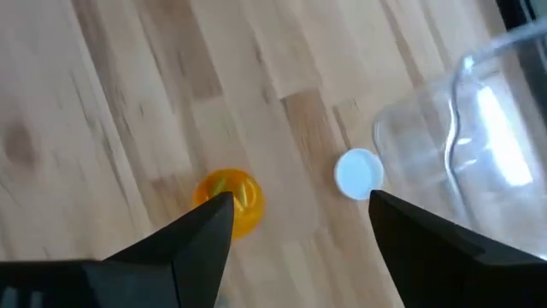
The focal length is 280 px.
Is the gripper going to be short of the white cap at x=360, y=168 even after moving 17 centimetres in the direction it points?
Nope.
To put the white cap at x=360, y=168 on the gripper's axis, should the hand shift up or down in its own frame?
Down.
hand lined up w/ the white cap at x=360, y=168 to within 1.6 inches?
Nope.
